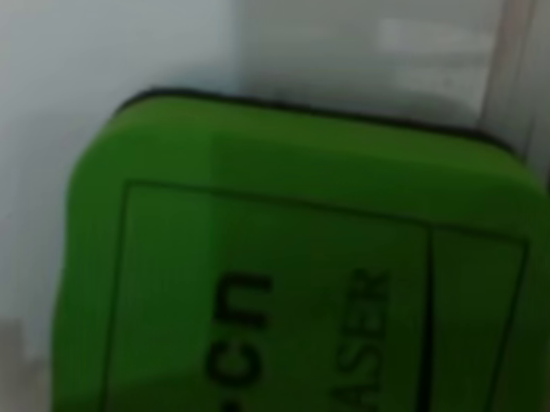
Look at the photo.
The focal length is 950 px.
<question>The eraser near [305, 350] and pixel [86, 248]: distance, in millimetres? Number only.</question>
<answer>30</answer>
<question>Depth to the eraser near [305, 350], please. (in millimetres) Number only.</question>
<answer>119</answer>
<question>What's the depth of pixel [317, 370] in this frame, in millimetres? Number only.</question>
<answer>120</answer>
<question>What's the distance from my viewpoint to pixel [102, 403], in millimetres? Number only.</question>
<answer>122</answer>
